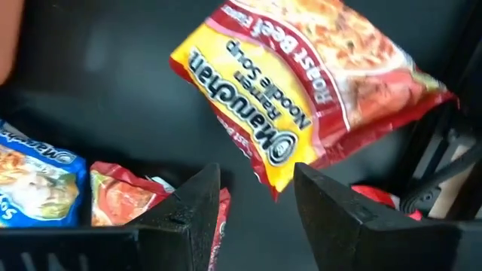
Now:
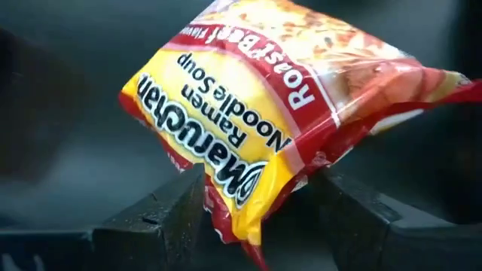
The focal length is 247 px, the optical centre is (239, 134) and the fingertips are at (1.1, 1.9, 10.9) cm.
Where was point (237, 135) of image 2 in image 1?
[274, 112]
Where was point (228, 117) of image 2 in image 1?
[270, 99]
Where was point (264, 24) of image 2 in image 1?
[302, 24]
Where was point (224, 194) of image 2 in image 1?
[259, 149]
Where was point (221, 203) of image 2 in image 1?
[257, 155]
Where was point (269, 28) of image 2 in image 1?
[305, 30]
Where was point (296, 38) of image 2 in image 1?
[326, 43]
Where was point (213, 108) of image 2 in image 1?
[260, 91]
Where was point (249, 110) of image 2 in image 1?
[286, 97]
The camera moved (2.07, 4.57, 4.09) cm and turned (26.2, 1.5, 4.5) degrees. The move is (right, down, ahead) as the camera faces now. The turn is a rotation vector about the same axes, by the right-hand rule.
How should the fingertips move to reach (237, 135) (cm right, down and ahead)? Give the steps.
In image 1: (274, 112)
Lens distortion: small
Without the rotation = (274, 112) rotated by (-26.2, -1.5, -4.5) degrees = (272, 226)
Parallax in y = 226 - 135 = 91 px
Pixels from centre = 226 - 134 = 92 px
Depth = (focal length · move down - pixels from centre · move ahead) / parallax = (247 · 4.57 - 92 · 4.09) / 91 = (1128.79 - 376.28) / 91 = 752.51 / 91 = 8.3 cm
Right of the camera = (x - centre x) · depth / focal length = (237 - 239) · 8.3 / 247 = -0.1 cm
Down from the camera = (y - centre y) · depth / focal length = (135 - 134) · 8.3 / 247 = 0.0 cm
Offset = (right, down, depth) - fingertips = (-0.1, 0.0, 8.3) - (1.1, 1.9, 10.9) = (-1.2, -1.9, -2.6) cm
Would the fingertips close on that exact spot? no
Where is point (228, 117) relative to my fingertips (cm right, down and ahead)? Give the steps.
In image 1: (270, 99)
Lens distortion: small
Without the rotation = (270, 99) rotated by (-26.2, -1.5, -4.5) degrees = (266, 212)
Parallax in y = 212 - 117 = 95 px
Pixels from centre = 212 - 134 = 78 px
Depth = (focal length · move down - pixels from centre · move ahead) / parallax = (247 · 4.57 - 78 · 4.09) / 95 = (1128.79 - 319.02) / 95 = 809.77 / 95 = 8.5 cm
Right of the camera = (x - centre x) · depth / focal length = (228 - 239) · 8.5 / 247 = -0.4 cm
Down from the camera = (y - centre y) · depth / focal length = (117 - 134) · 8.5 / 247 = -0.6 cm
Offset = (right, down, depth) - fingertips = (-0.4, -0.6, 8.5) - (1.1, 1.9, 10.9) = (-1.5, -2.5, -2.4) cm
Would the fingertips close on that exact spot? no
